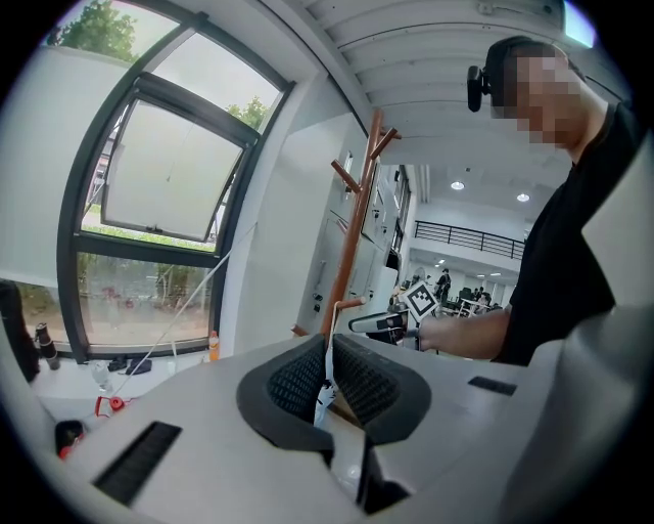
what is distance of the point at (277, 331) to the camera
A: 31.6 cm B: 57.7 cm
B
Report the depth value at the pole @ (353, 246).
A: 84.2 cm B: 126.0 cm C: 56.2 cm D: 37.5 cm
D
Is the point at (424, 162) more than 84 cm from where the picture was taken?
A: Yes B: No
A
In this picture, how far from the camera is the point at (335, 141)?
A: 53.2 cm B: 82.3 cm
A
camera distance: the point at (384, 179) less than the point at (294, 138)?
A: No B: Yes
A
